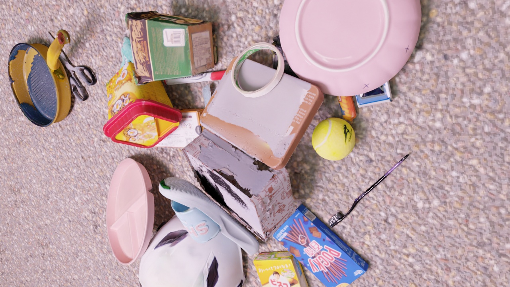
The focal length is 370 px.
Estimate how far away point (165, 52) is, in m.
0.563
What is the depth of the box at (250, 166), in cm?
58.1
